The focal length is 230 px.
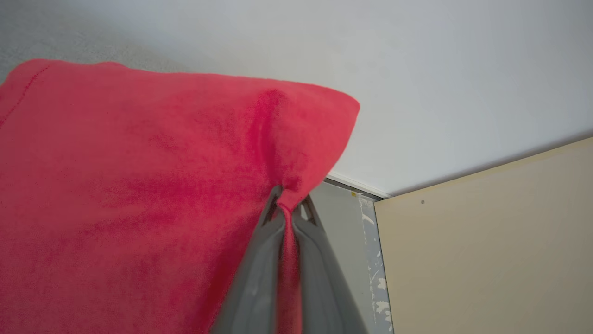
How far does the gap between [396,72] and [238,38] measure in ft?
0.855

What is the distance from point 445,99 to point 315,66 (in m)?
0.245

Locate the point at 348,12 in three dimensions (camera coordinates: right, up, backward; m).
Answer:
(0.071, 0.233, -0.307)

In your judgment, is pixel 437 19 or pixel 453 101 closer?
pixel 437 19

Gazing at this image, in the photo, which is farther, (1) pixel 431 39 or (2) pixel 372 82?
(2) pixel 372 82

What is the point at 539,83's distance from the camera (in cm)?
35.9

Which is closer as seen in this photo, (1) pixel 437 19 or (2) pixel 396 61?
(1) pixel 437 19

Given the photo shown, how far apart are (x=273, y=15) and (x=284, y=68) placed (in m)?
0.080

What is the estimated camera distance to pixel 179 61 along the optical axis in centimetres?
38.6

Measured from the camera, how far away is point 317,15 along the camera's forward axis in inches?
12.43

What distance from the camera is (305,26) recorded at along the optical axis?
0.331 m

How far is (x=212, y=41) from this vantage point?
0.359 m

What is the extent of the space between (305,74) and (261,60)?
0.078 metres

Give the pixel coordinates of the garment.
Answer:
[139,185]

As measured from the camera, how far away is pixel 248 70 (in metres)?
0.399

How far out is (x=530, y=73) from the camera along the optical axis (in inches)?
13.71

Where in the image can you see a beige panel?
[486, 241]

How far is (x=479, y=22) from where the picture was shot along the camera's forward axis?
296mm

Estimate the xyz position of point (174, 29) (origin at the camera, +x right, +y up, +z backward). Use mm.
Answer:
(-186, 235, -342)
